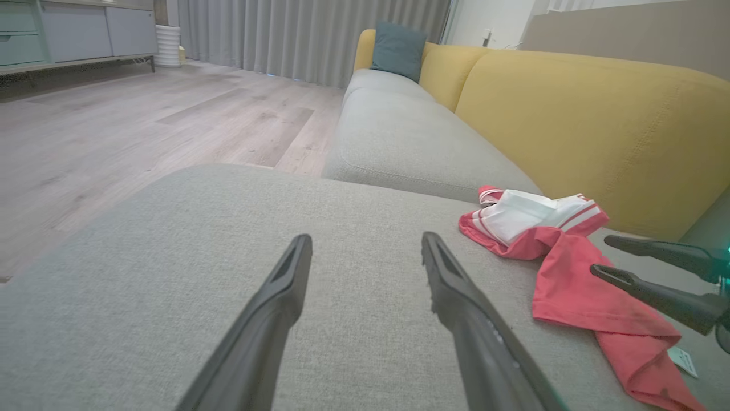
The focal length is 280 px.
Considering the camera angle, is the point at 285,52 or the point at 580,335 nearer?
the point at 580,335

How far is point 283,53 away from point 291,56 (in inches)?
3.51

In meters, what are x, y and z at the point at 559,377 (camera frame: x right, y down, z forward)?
(0.154, 0.126, 0.214)

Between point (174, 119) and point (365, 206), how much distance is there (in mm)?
1669

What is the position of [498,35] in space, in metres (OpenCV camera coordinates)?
(0.901, -1.239, 1.839)

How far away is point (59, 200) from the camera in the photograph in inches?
32.15

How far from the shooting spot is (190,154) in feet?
4.004

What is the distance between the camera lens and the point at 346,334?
8.46 inches

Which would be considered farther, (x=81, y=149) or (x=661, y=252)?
(x=81, y=149)

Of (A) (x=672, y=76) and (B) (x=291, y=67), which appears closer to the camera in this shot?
(A) (x=672, y=76)

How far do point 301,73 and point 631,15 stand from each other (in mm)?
3161

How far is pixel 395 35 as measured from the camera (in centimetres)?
241.2

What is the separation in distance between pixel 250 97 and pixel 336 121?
0.757 metres

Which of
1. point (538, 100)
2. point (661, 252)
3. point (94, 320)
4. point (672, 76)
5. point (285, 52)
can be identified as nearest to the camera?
point (94, 320)

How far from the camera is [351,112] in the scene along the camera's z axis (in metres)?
1.004

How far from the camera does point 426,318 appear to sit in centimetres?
23.9

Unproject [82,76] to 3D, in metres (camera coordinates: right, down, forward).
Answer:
(-2.068, -1.039, 1.916)

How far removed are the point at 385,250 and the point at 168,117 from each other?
1797 millimetres

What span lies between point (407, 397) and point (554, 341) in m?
0.150

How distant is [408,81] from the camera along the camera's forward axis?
2.146m

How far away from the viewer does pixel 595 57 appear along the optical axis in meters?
0.740

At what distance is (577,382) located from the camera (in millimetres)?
213

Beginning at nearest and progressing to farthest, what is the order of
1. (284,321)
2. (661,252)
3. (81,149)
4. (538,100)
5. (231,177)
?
1. (284,321)
2. (661,252)
3. (231,177)
4. (538,100)
5. (81,149)
